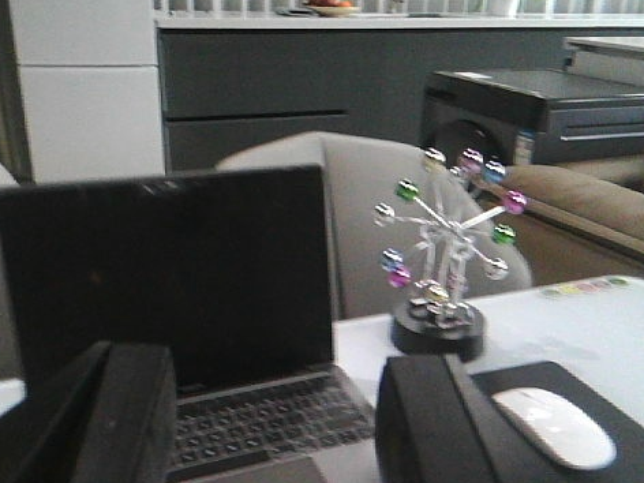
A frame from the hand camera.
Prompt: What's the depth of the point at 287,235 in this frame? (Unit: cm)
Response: It's about 64.4 centimetres away.

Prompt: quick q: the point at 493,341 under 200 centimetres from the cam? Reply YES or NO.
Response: YES

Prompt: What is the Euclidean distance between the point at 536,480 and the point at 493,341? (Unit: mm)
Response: About 718 millimetres.

